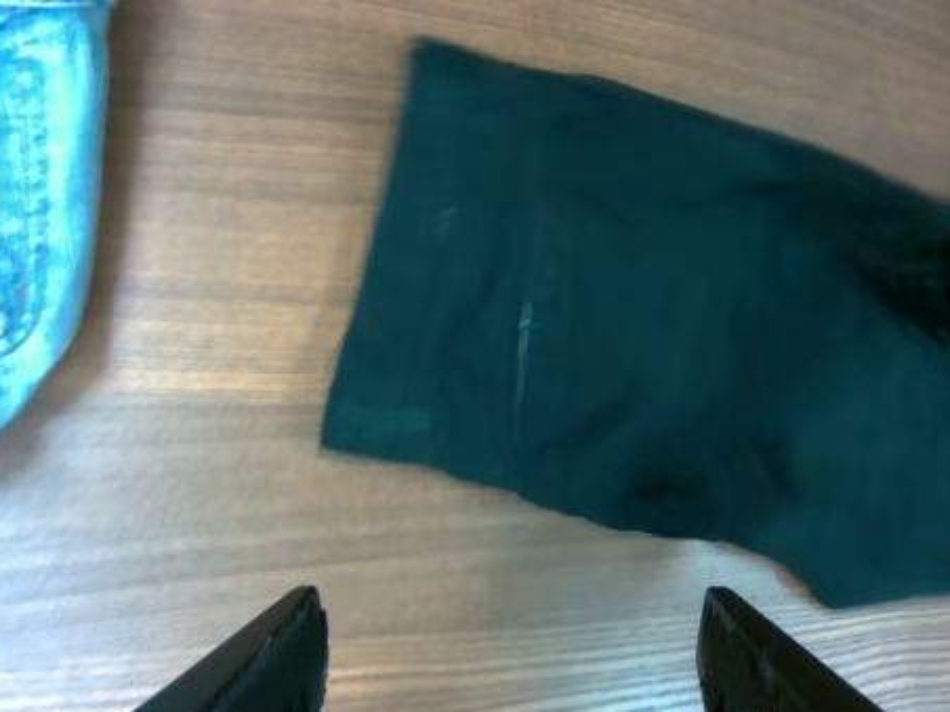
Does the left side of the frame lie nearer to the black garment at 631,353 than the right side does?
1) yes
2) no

2) no

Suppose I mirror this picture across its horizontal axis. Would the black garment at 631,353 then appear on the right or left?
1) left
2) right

2) right

